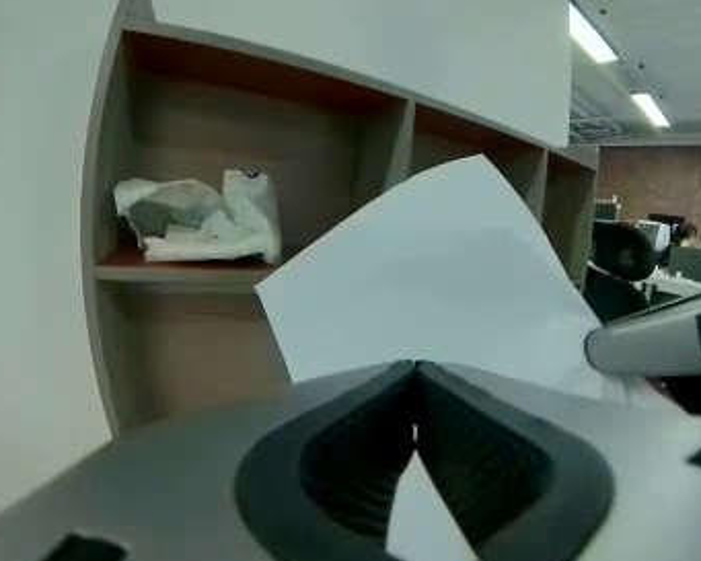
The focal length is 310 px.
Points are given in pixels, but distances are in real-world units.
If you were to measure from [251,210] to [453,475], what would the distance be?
0.27 m

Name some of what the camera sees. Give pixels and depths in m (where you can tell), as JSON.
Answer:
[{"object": "paper", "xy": [426, 268]}, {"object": "shelf", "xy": [220, 109], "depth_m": 0.353}]

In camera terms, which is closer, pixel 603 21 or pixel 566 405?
pixel 566 405

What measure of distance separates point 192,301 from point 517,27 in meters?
0.85

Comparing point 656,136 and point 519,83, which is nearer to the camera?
point 519,83

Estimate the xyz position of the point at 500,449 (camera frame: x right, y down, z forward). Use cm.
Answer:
(3.4, 4.3, 6.8)

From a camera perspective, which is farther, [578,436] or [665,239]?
[665,239]

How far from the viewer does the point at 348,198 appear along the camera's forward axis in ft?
1.51

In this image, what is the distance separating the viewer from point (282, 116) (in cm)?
38.7

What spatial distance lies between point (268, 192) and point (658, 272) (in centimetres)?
279.8

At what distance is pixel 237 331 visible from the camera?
0.45m

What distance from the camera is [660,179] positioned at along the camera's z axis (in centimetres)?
307.9

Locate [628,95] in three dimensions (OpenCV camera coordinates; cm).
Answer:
(308.6, -197.2, 218.9)

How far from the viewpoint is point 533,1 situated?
0.49 meters

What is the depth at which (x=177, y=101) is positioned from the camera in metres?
0.33

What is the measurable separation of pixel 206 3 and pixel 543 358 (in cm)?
51.9

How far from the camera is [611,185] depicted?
12.238 feet

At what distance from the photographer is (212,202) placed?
0.927 ft
